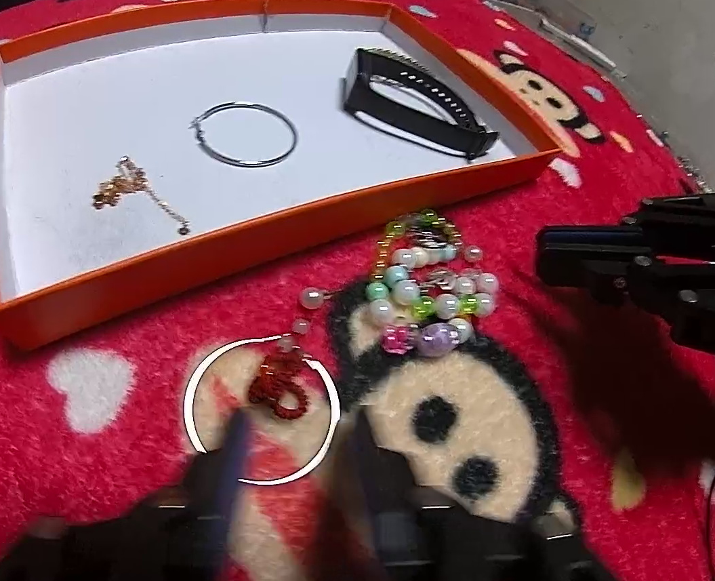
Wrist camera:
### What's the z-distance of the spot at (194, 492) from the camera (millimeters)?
Approximately 77 millimeters.

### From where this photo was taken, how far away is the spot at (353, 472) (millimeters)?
Approximately 125 millimeters.

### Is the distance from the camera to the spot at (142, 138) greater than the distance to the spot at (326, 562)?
Yes.

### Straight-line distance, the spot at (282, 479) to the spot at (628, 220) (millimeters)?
Approximately 185 millimeters.

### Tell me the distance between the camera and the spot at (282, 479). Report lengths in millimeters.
Approximately 117 millimeters.

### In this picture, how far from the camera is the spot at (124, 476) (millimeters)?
Approximately 102 millimeters.

